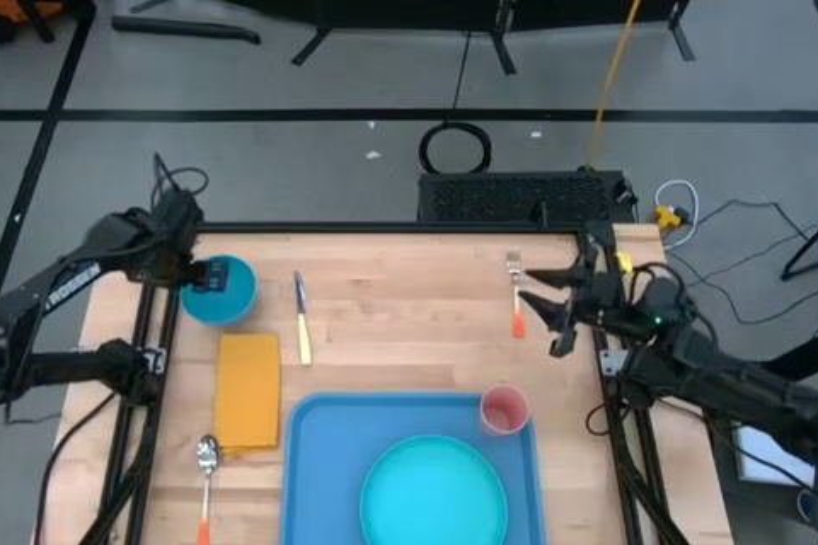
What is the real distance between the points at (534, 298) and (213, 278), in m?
0.531
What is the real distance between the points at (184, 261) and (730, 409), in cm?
91.6
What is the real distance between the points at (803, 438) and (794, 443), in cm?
1.6
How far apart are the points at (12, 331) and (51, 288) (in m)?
0.069
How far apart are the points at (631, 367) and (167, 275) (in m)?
0.791
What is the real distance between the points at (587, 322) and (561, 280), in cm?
7.6
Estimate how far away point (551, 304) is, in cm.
82.9
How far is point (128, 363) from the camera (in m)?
0.904
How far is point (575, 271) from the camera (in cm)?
83.5
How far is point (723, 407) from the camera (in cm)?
85.8
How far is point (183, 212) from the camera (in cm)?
85.2
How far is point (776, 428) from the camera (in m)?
0.825
